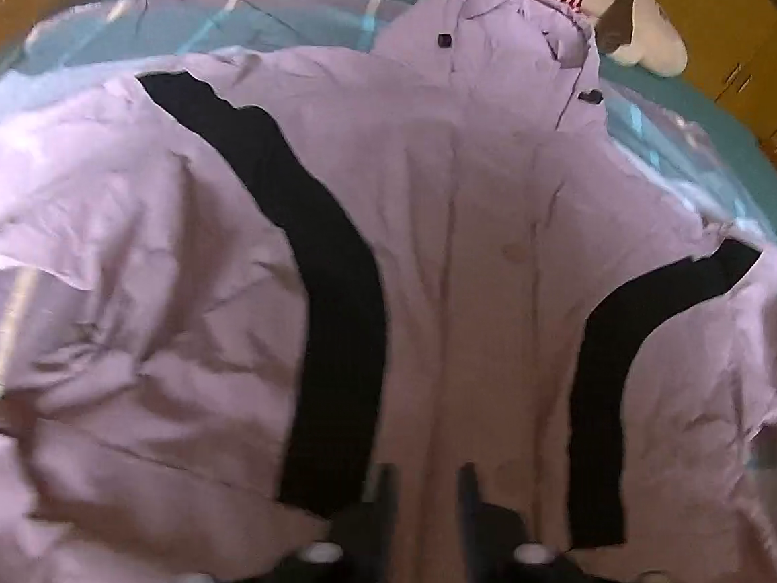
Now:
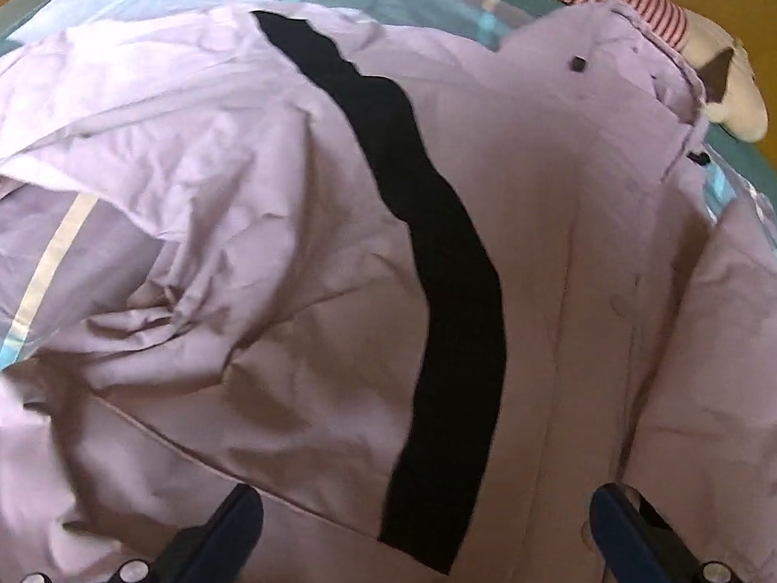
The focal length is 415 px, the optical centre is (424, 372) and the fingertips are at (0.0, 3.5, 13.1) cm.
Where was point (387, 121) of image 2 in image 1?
[256, 144]
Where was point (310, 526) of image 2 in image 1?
[212, 494]
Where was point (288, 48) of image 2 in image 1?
[168, 103]
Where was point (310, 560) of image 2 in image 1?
[215, 521]
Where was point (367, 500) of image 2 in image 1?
[263, 468]
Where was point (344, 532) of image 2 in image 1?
[243, 496]
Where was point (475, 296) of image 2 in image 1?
[352, 276]
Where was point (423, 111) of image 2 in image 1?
[290, 127]
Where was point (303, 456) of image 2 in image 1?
[204, 439]
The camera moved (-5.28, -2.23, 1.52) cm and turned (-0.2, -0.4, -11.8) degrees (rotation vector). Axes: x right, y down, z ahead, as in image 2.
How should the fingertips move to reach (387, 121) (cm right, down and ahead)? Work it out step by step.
In image 1: (256, 144)
Lens distortion: too large to triangulate
Depth by eye ≈ 21.0 cm
Right of the camera ≈ -2.1 cm
Down from the camera ≈ -14.7 cm
From the fingertips = (right, down, depth) − fingertips = (-2.1, -14.7, 21.0) − (0.0, 3.5, 13.1) = (-2.1, -18.2, 7.9) cm
Would the fingertips close on that exact spot? no
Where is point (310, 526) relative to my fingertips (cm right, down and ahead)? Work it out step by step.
In image 1: (212, 494)
Lens distortion: too large to triangulate
Depth by eye ≈ 13.0 cm
Right of the camera ≈ -3.9 cm
Down from the camera ≈ 5.2 cm
From the fingertips = (right, down, depth) − fingertips = (-3.9, 5.2, 13.0) − (0.0, 3.5, 13.1) = (-3.9, 1.7, -0.1) cm
Would the fingertips close on that exact spot? maybe
